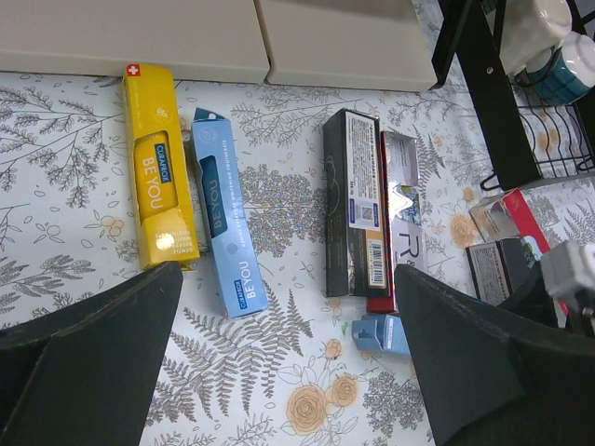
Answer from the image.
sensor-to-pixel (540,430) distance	6.7 cm.
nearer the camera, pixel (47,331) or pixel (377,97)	Pixel (47,331).
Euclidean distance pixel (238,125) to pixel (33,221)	18.9 cm.
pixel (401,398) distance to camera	36.6 cm.
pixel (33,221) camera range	25.7 cm.
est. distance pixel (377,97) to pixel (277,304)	28.1 cm.
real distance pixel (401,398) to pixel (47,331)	36.5 cm.
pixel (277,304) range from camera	32.8 cm.
